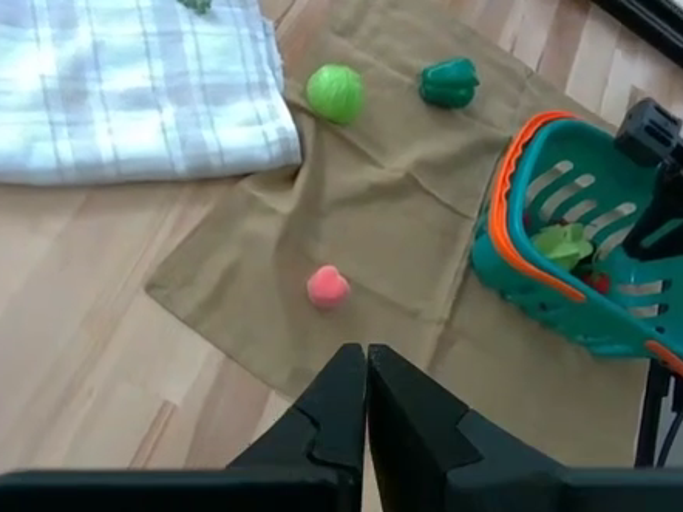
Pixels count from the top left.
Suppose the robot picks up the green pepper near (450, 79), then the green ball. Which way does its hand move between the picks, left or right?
left
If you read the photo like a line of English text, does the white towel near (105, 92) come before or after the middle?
before
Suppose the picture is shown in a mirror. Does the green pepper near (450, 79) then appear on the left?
yes
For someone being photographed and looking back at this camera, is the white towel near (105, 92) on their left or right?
right
